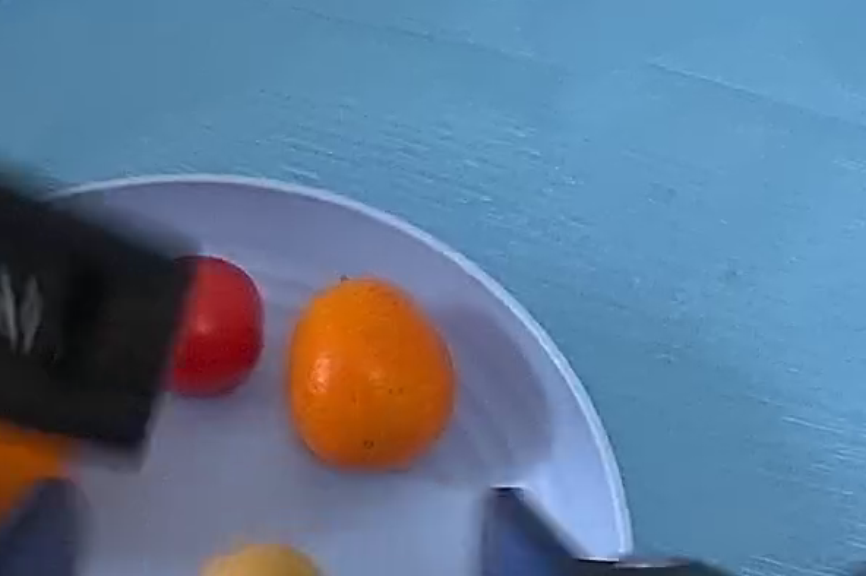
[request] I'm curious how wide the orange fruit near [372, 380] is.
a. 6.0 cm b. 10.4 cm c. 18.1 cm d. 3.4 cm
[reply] d.
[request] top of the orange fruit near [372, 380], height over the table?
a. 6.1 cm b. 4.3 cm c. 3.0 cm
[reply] c.
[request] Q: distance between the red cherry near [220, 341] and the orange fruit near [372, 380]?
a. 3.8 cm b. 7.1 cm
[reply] a.
